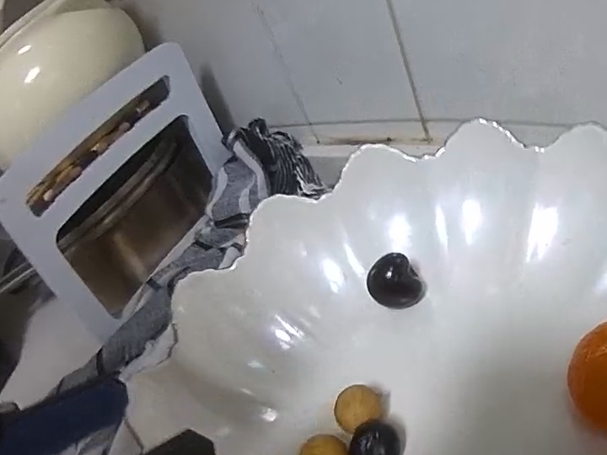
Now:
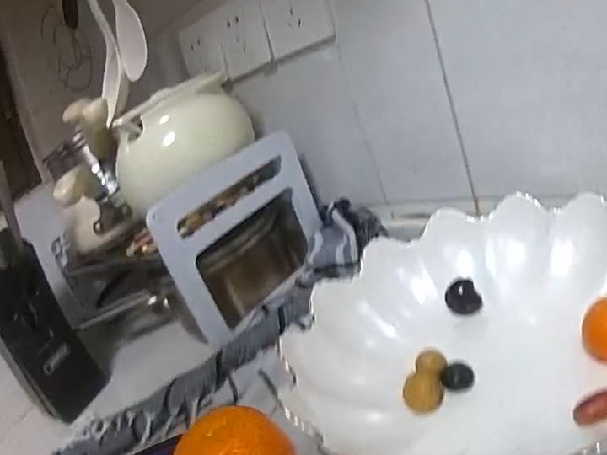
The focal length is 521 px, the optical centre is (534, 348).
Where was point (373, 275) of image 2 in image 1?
[263, 256]
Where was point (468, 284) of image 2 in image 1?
[401, 263]
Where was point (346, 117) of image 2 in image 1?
[251, 14]
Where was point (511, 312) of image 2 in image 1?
[464, 307]
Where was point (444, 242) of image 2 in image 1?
[369, 196]
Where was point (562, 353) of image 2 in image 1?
[537, 398]
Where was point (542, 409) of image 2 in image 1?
out of view
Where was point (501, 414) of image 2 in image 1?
out of view
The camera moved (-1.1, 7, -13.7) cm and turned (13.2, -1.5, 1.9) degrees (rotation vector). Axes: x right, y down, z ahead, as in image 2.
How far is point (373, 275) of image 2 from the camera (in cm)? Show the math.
Match in image 1: (263, 256)
Lens distortion: too large to triangulate
Estimated depth ~ 38.9 cm
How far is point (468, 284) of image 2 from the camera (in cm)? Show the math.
Match in image 1: (401, 263)
Lens distortion: small
Without the rotation = (401, 263) rotated by (-13.2, 1.5, -1.9) degrees = (416, 388)
Parallax in y = 388 - 284 = 104 px
Pixels from centre = 388 - 348 = 40 px
Depth = (focal length * move down - pixels from centre * move ahead) / parallax = (521 * 7 - 40 * (-13.7)) / 104 = (3647 - (-548)) / 104 = 4195 / 104 = 40.3 cm
